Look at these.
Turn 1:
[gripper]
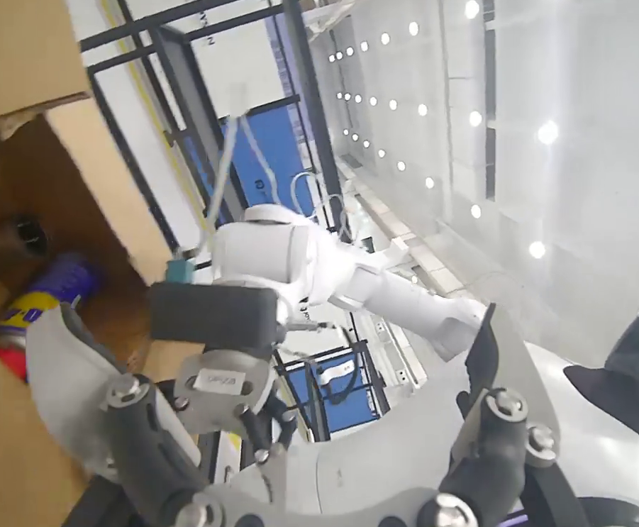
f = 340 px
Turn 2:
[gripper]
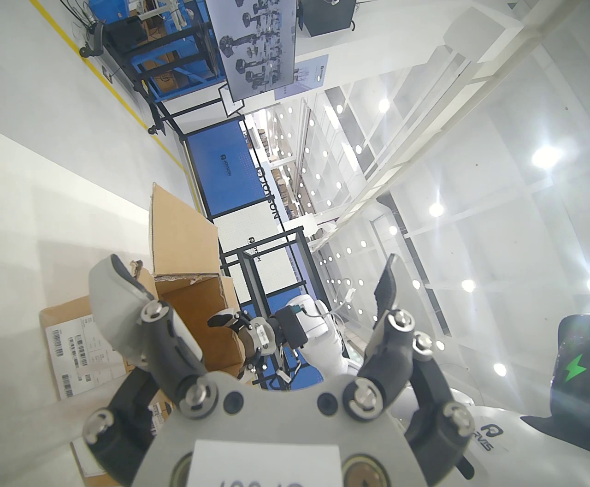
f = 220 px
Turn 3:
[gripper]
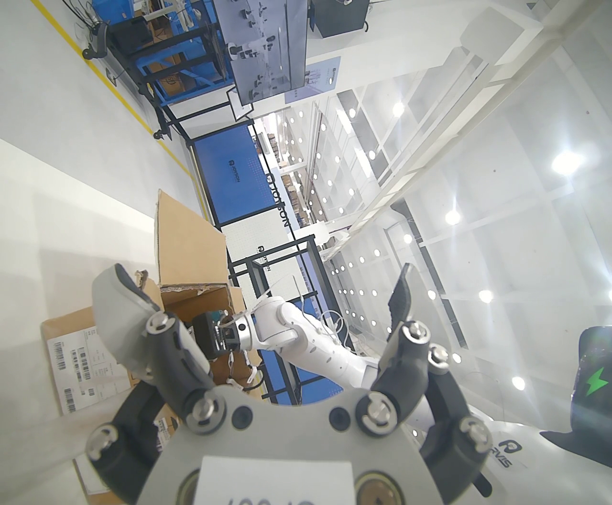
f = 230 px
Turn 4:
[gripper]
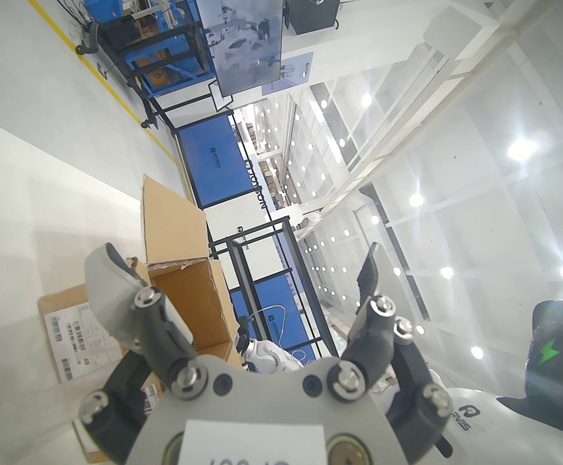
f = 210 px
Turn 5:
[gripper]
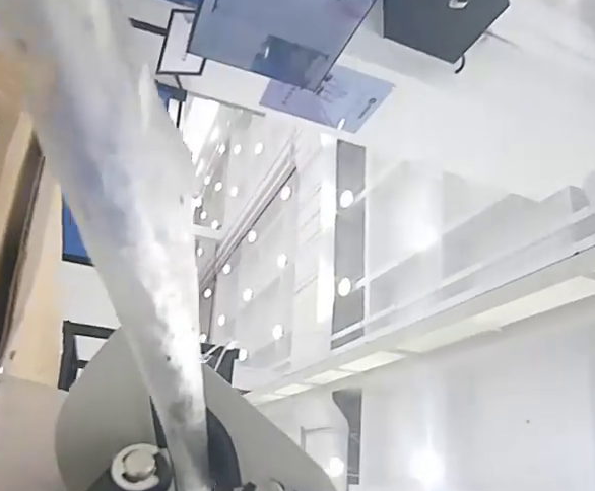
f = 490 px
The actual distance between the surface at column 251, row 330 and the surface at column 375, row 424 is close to 1.85m.
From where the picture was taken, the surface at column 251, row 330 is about 5.96m away.
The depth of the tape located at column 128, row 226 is 0.07m.
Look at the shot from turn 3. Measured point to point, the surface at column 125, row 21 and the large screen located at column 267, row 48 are 1.24m apart.
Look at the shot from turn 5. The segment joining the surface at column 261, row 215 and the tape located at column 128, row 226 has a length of 6.10m.
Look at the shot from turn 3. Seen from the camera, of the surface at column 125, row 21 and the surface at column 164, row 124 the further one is the surface at column 164, row 124.
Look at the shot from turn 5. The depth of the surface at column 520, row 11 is 4.24m.
